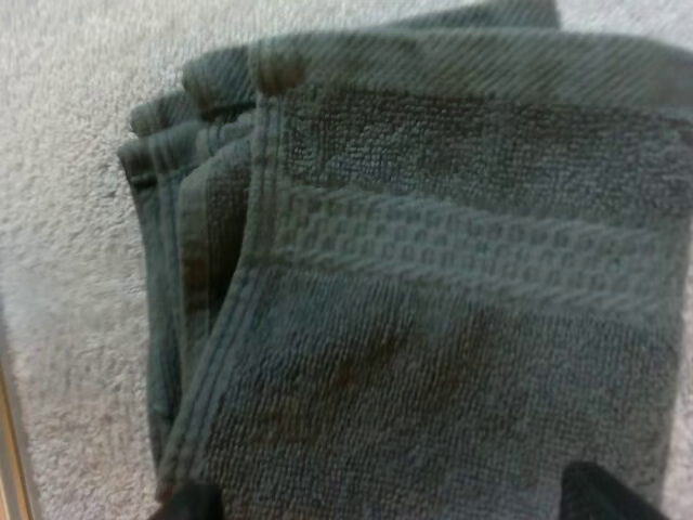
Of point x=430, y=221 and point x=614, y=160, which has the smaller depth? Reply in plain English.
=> The nearer one is point x=430, y=221.
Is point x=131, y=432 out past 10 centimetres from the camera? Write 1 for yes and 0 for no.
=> 1
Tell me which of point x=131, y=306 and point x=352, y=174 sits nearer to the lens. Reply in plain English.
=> Point x=352, y=174 is the nearer one.
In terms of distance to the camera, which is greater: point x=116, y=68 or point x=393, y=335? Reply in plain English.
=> Point x=116, y=68 sits farther back.
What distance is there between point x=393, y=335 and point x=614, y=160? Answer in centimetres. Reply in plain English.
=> roughly 8.4 centimetres
